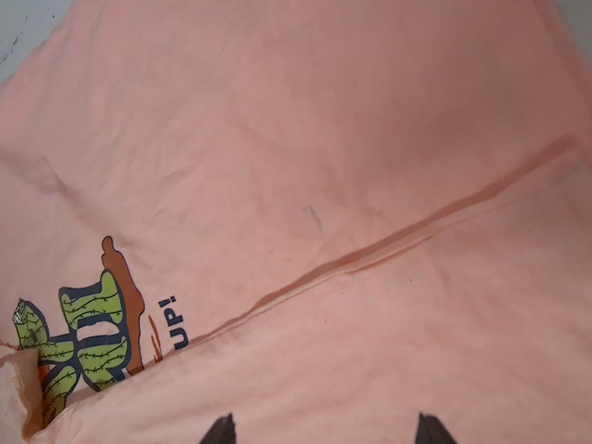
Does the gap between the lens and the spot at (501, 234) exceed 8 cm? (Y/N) Y
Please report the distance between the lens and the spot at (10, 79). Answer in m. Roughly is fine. 0.32 m
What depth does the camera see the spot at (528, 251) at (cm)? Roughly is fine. 13 cm
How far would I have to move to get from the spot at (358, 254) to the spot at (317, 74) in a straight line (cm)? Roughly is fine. 8 cm
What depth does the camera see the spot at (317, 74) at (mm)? 175 mm
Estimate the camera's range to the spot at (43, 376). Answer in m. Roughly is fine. 0.33 m
